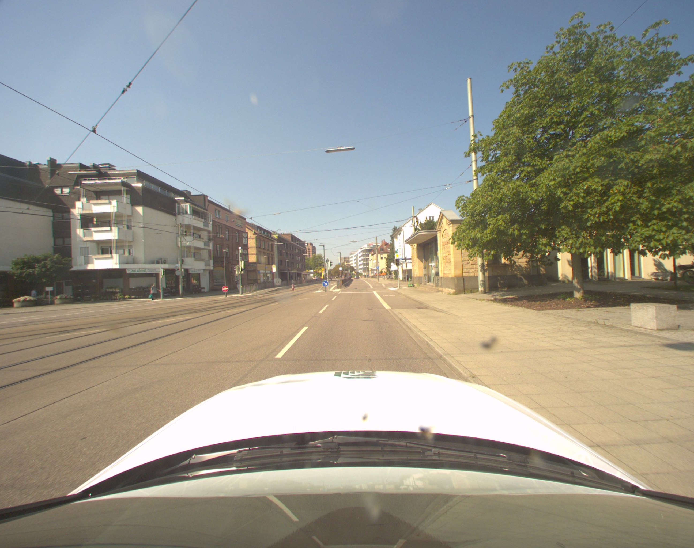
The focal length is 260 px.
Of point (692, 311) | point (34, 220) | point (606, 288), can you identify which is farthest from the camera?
point (34, 220)

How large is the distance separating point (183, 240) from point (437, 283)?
104 ft

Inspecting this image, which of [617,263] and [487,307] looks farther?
[617,263]

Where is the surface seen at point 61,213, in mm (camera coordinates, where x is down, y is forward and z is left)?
(-6429, 28533, 31929)

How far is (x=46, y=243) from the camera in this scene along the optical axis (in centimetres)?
2779

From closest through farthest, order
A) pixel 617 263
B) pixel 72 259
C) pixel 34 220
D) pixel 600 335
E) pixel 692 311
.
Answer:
1. pixel 600 335
2. pixel 692 311
3. pixel 617 263
4. pixel 72 259
5. pixel 34 220

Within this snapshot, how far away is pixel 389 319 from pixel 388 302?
6.03 metres

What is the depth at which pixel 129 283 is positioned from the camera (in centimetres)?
2840

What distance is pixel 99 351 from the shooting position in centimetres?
624

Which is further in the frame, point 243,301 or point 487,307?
point 243,301

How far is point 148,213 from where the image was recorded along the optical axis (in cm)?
2913

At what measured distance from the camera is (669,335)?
4996 millimetres

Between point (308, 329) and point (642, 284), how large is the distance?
18.3 m

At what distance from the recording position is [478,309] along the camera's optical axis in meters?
9.89

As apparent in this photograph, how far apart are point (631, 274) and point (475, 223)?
13419 mm

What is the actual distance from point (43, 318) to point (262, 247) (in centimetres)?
5049

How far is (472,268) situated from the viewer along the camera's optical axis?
51.4 feet

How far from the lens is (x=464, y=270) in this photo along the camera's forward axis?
51.5 feet

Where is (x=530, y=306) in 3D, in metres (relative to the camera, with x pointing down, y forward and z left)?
(1.26, 9.75, -6.69)

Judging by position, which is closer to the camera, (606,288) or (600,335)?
(600,335)

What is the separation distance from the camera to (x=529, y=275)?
15.5 m

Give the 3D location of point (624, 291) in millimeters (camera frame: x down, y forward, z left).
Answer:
(857, 11904, -12505)

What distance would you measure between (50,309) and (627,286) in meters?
39.1
